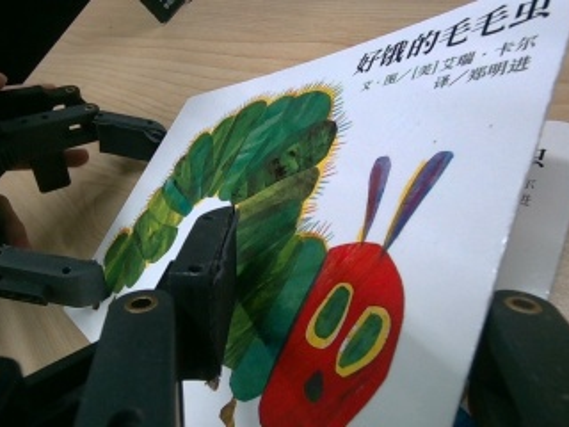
### How far back from the lens is the point at (562, 105)? Measure in centimeters. Just the number.
12.7

### Camera-to-point at (328, 112) range? Measure in centimeters. Just the number.
10.3

### If I drew a straight line from the point at (486, 27) to the point at (217, 150), how long would it be? Measure in centimeters. Just the number.
10.3

### The point at (24, 331): more than 40 cm from the lens or not? True or false?
False

### Please compare the point at (217, 150) and the point at (486, 27) and say which is nearer to the camera.
point at (486, 27)

